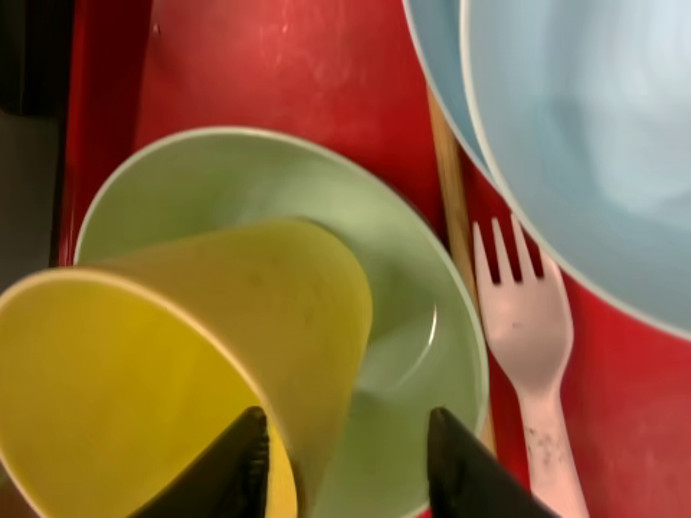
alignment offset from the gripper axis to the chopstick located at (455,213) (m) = 0.03 to the right and 0.03 up
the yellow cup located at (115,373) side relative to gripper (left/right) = left
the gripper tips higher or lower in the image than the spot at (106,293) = lower
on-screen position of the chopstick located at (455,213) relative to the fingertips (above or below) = above
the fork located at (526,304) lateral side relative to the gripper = right
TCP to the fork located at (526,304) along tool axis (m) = 0.05
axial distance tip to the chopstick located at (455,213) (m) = 0.06
